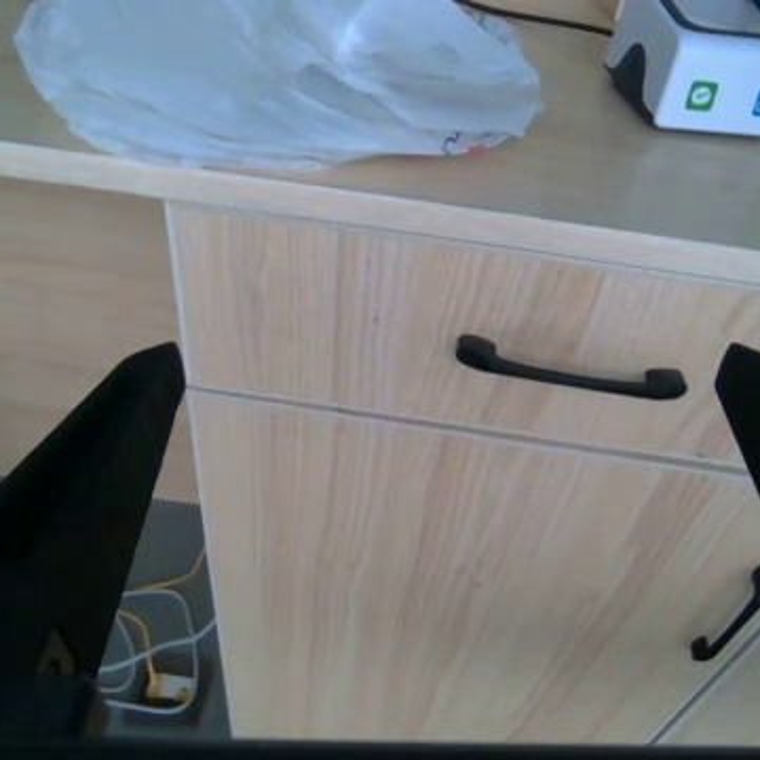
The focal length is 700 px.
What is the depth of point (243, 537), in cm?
48.2
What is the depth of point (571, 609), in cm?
50.1
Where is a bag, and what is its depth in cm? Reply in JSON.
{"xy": [258, 83], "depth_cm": 33.1}
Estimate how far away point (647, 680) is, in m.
0.577
